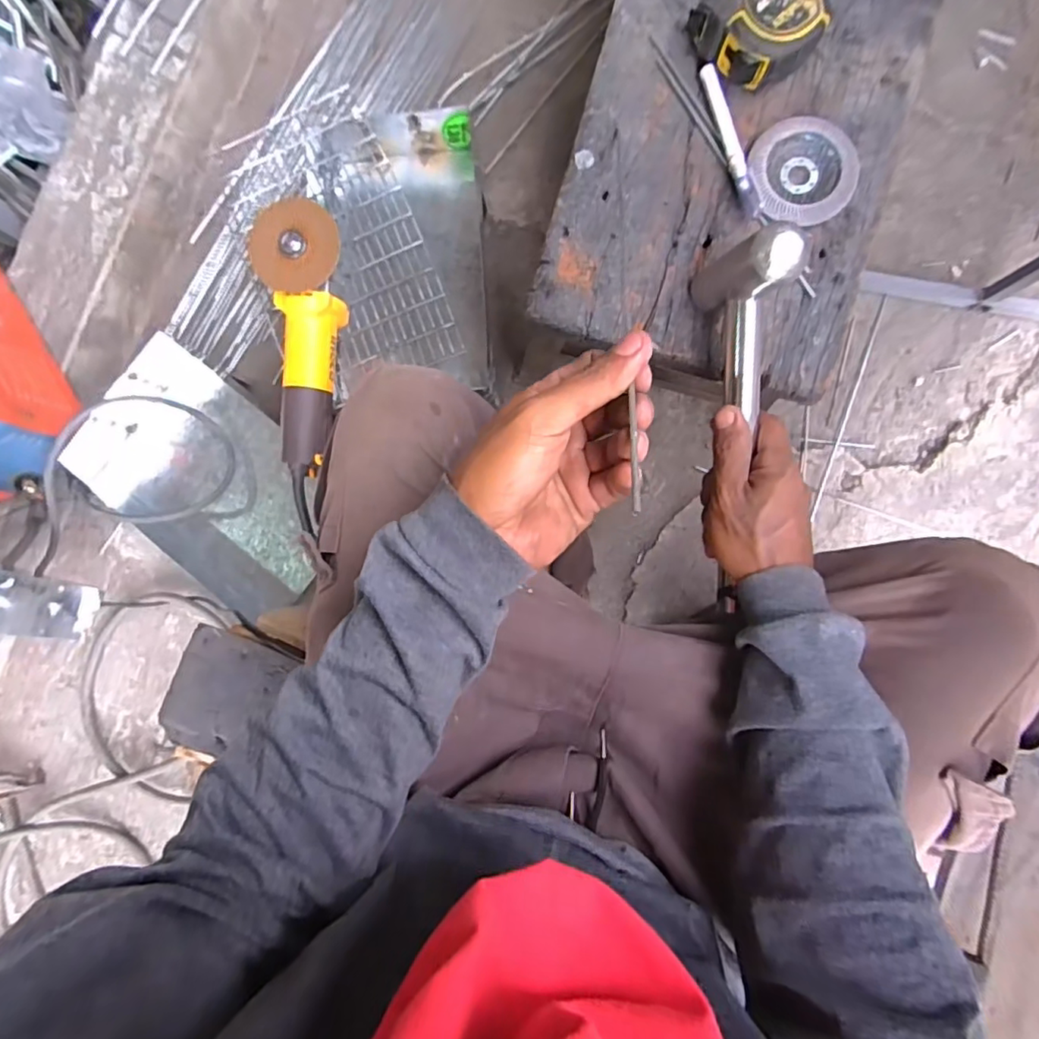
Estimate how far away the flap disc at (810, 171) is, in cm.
42.4
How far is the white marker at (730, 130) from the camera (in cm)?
42.1
